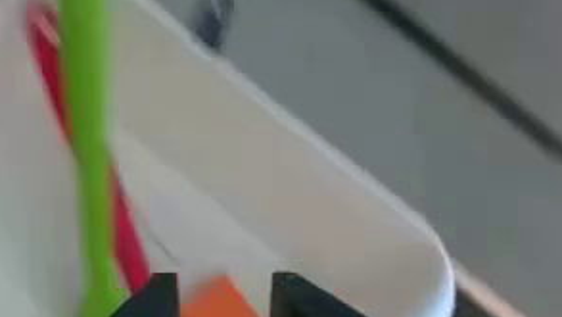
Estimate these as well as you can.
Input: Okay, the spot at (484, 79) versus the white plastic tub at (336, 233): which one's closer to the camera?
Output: white plastic tub at (336, 233)
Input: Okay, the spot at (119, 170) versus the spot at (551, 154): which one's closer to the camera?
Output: spot at (119, 170)
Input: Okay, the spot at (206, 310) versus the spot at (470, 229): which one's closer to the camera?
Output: spot at (206, 310)
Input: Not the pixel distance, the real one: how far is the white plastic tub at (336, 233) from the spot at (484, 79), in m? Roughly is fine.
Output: 1.58
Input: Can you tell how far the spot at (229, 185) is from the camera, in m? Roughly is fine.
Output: 0.26
